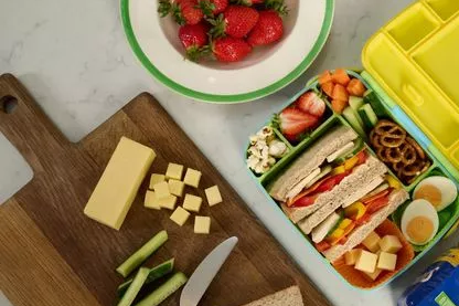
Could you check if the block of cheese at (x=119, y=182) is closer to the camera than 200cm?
yes

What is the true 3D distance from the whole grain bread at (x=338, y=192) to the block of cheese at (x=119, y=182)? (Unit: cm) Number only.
24.1

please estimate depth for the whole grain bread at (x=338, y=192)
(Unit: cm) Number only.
105.4

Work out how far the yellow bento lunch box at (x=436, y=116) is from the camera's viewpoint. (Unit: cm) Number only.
107.7

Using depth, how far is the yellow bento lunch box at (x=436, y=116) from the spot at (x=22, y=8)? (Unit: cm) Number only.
50.5

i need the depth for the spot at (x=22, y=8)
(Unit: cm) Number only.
115.8

